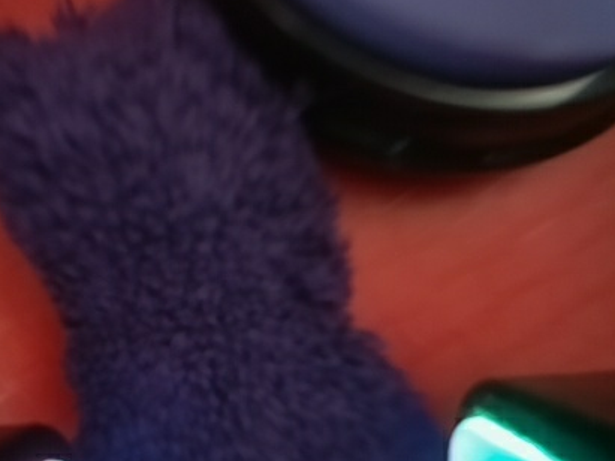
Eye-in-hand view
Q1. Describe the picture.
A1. A blurry close-up shows a fuzzy dark purple cloth on a reddish surface, next to a rounded black object with a bluish top and a glowing green item in the corner.

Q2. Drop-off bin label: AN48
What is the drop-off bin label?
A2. AN48

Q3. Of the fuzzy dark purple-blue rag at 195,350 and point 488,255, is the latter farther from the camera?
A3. Yes

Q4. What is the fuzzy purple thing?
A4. It looks like a piece of plush cloth, such as a rag.

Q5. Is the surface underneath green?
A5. No, it's reddish.

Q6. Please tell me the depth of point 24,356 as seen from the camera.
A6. Approximately 3.2 in.

